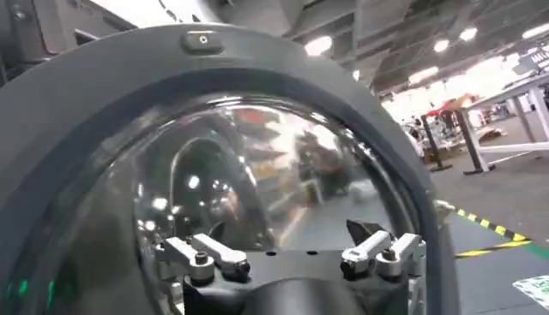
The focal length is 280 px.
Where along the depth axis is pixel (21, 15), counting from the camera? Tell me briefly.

The z-distance from the camera to pixel (21, 15) is 0.367 m.

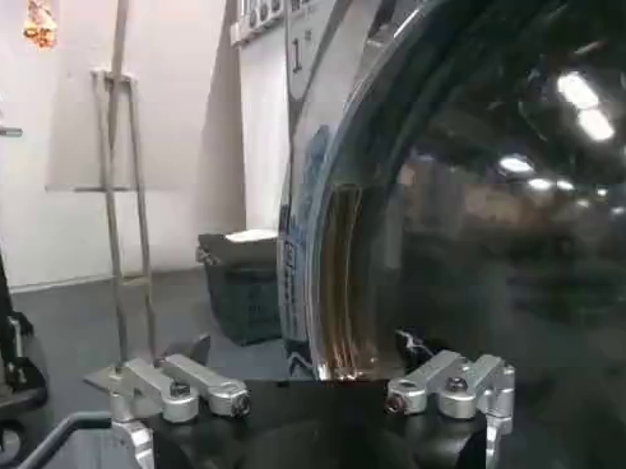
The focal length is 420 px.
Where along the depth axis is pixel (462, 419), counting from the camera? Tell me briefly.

The z-distance from the camera to pixel (462, 419) is 0.131 m.

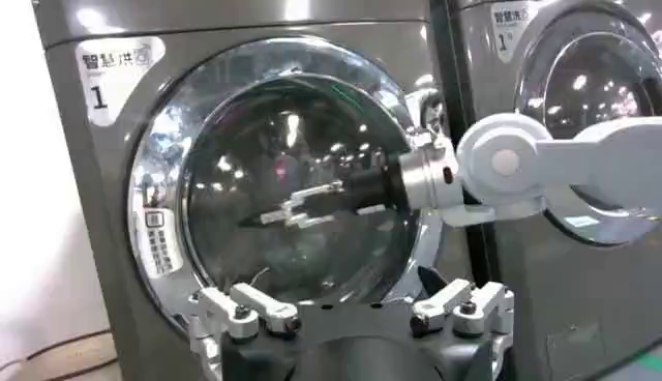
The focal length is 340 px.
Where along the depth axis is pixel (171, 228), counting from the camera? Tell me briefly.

The z-distance from the camera to pixel (171, 228) is 0.511 m.

